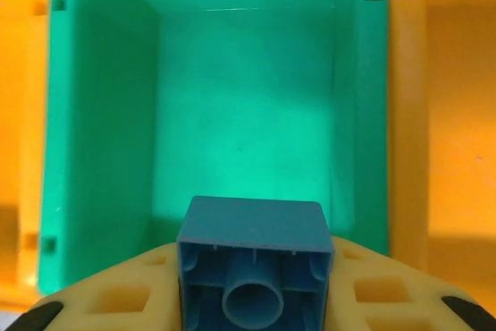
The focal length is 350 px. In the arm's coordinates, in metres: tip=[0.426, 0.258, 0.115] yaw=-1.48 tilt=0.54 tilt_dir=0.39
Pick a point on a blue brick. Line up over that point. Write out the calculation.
Blue brick: pixel (254, 256)
Going straight down, the gripper lands at: (250, 258)
Offset right in the image ≈ 0.005 m
Offset up in the image ≈ 0.009 m
Image right, in the arm's axes = (cos(yaw), sin(yaw)) = (cos(-1.48), sin(-1.48)) = (0.091, -0.996)
Image up, in the arm's axes = (-sin(yaw), cos(yaw)) = (0.996, 0.091)
Move = offset right × image right + offset up × image up = 0.005 × (0.091, -0.996) + 0.009 × (0.996, 0.091) = (0.009, -0.004) m
Goal = tip + move = (0.426, 0.258) + (0.009, -0.004) = (0.435, 0.254) m
Length of the move = √(0.009² + (-0.004)²) = 0.010 m
Lined up before the move (within 0.02 m)? 0.010 < 0.02, so yes
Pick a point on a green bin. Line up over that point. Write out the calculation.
Green bin: pixel (100, 90)
Going straight down, the gripper lands at: (250, 258)
Offset right in the image ≈ -0.068 m
Offset up in the image ≈ 0.055 m
Image right, in the arm's axes = (cos(yaw), sin(yaw)) = (cos(-1.48), sin(-1.48)) = (0.091, -0.996)
Image up, in the arm's axes = (-sin(yaw), cos(yaw)) = (0.996, 0.091)
Move = offset right × image right + offset up × image up = -0.068 × (0.091, -0.996) + 0.055 × (0.996, 0.091) = (0.049, 0.073) m
Goal = tip + move = (0.426, 0.258) + (0.049, 0.073) = (0.475, 0.331) m
Length of the move = √(0.049² + 0.073²) = 0.088 m
Lined up before the move (within 0.02 m)? 0.088 ≥ 0.02, so no
